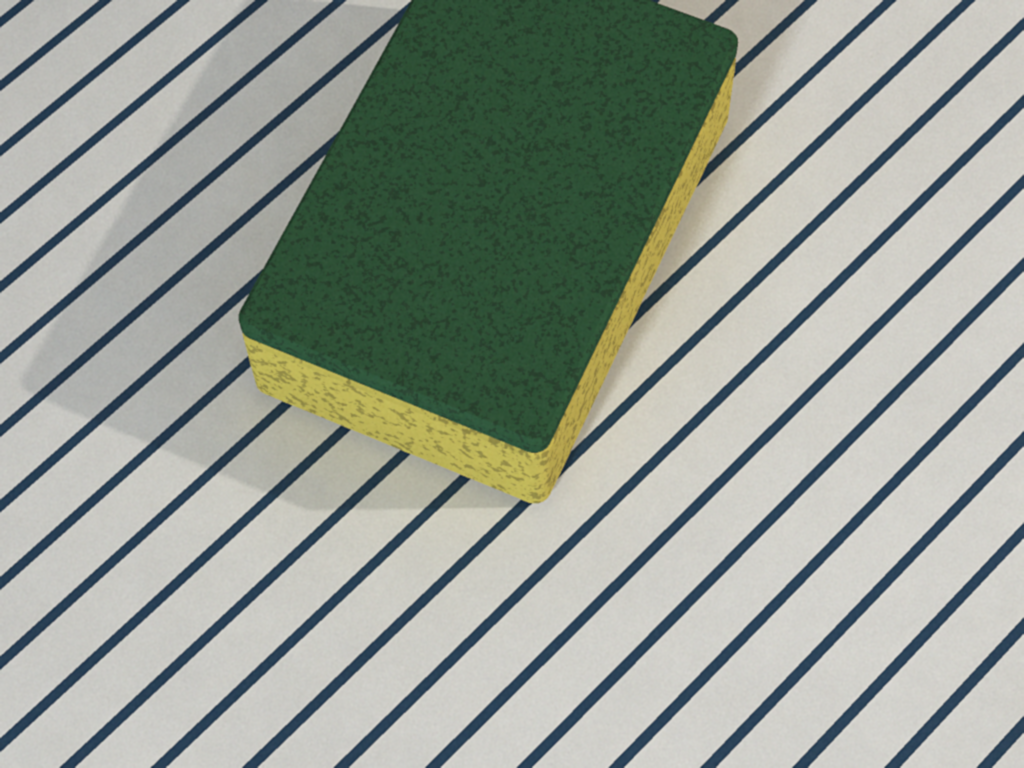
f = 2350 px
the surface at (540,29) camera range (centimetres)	51
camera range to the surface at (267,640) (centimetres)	49
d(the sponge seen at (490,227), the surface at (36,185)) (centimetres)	11
